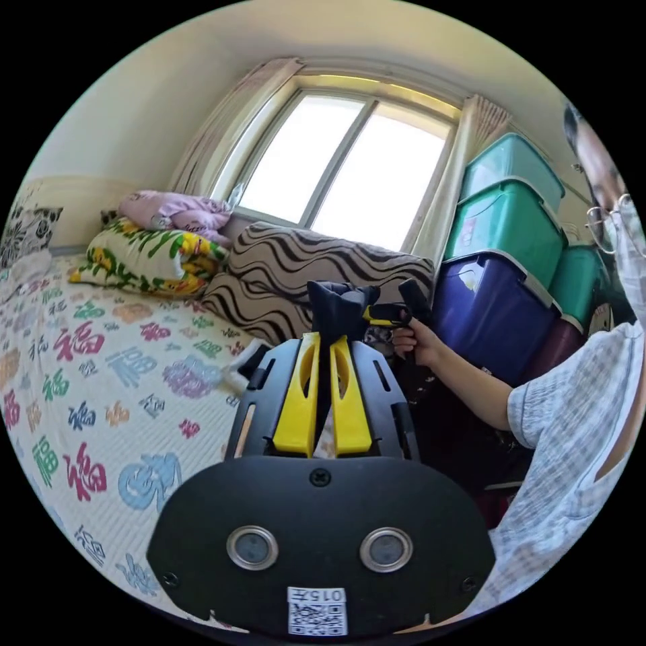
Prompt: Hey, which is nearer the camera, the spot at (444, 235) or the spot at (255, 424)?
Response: The spot at (255, 424).

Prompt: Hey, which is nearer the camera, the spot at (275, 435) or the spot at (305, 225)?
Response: The spot at (275, 435).

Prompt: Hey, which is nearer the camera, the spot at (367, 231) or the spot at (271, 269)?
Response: The spot at (271, 269).

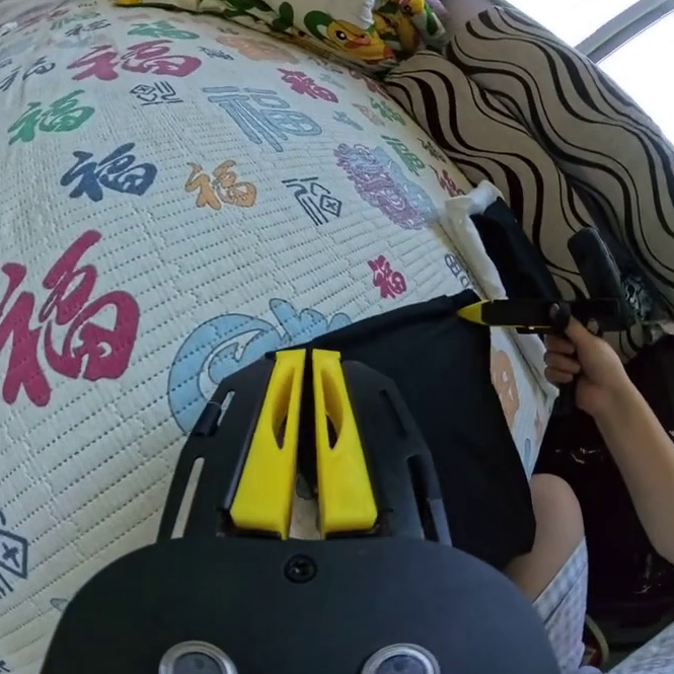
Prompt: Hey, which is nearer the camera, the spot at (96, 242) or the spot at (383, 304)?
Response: The spot at (96, 242).

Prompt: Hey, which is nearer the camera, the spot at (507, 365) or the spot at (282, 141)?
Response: The spot at (282, 141).

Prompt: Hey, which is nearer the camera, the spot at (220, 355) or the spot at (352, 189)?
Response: The spot at (220, 355).

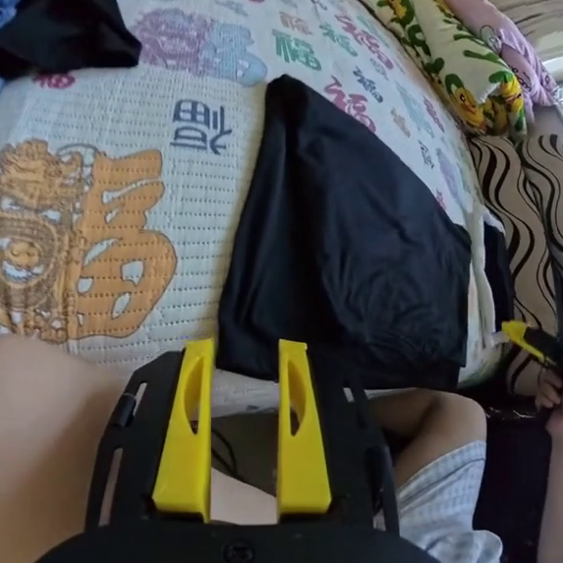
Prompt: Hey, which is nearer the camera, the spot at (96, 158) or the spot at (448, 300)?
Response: The spot at (96, 158).

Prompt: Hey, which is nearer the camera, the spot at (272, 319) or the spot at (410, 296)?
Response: The spot at (272, 319).

